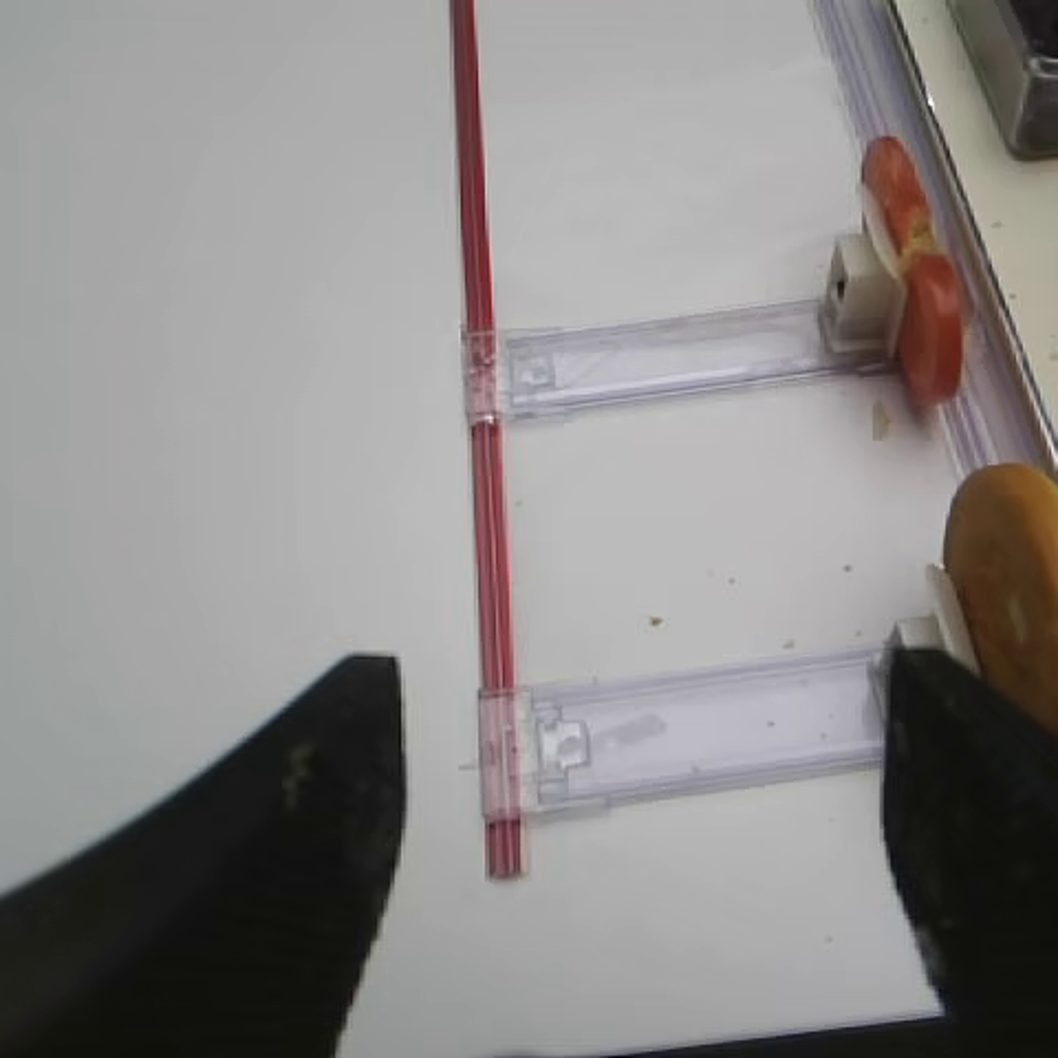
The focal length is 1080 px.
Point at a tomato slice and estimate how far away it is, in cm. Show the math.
Location: (931, 329)
Endpoints: (931, 254), (931, 404)
Apparent span = 404 - 254 = 150 px
True span ≈ 4.7 cm
Distance from the camera = focal length * true span / apparent span = 1080 * 4.7 / 150 = 33.8 cm
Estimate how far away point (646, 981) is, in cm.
29.5
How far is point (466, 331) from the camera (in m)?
0.409
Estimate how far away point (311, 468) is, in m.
0.382
